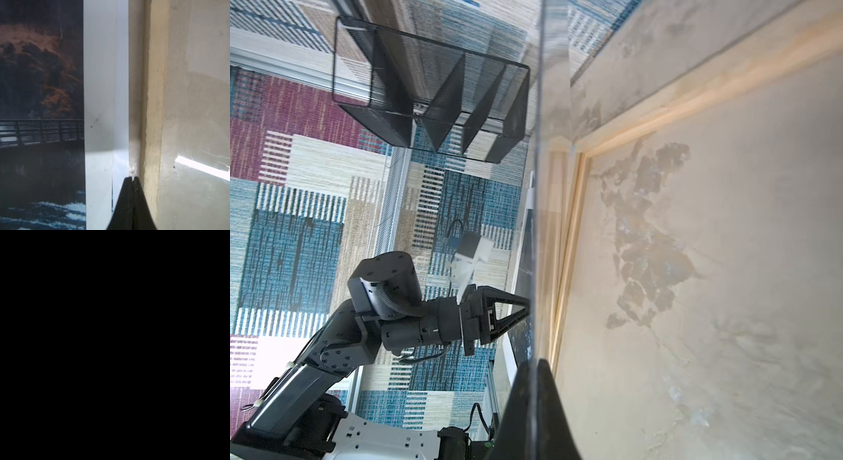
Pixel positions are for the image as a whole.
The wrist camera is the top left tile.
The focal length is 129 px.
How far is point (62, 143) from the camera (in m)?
0.12
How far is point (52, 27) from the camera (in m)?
0.10
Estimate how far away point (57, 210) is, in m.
0.13
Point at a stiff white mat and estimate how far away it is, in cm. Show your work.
Pixel: (98, 79)
Edges: (84, 115), (128, 114)
Size in pixels = sqrt((128 - 84)^2 + (115 - 114)^2) = 44 px
Actual size ≈ 3.9 cm
Depth = focal length * actual size / size in pixels = 129 * 3.9 / 44 = 11.4 cm
